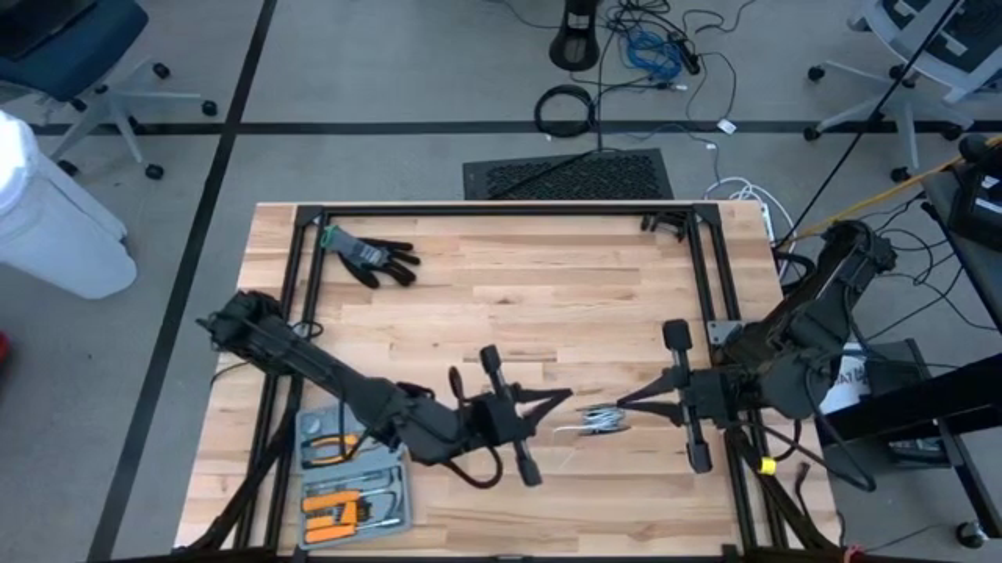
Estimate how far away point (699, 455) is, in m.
0.578
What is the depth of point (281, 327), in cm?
62.8
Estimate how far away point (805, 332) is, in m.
0.583
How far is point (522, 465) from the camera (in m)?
0.605
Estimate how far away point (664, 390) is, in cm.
60.8
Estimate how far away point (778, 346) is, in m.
0.570
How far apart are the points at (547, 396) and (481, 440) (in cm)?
10.1
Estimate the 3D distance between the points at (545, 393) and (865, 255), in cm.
45.5
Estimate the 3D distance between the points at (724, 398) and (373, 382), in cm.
41.3
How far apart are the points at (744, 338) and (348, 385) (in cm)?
67.4
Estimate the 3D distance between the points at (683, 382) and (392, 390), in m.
0.360
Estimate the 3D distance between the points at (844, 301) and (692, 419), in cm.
24.2
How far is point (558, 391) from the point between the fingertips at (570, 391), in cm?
2.0
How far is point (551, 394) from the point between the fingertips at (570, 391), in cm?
2.8
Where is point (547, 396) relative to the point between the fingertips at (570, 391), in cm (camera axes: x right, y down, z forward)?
-3.2, 0.3, -1.4
